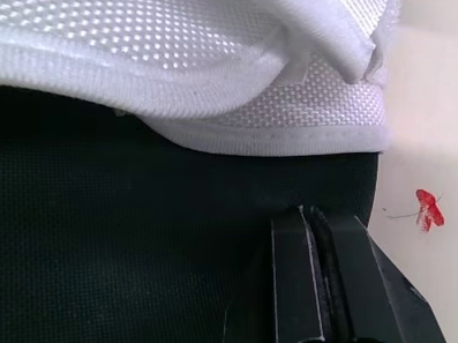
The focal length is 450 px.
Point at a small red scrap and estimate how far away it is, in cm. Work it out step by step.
Position in the image: (429, 215)
Edge pixels: (429, 191), (430, 226)
Span in the image = √((430 - 429)² + (226 - 191)²) = 35 px
Physical span ≈ 1.1 cm
Distance = focal length × physical span / span in the image = 450 × 1.1 / 35 = 14.1 cm
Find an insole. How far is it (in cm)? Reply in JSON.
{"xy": [106, 238], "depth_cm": 8.9}
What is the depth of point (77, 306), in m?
0.084
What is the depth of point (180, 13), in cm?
7.1
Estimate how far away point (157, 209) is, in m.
0.094
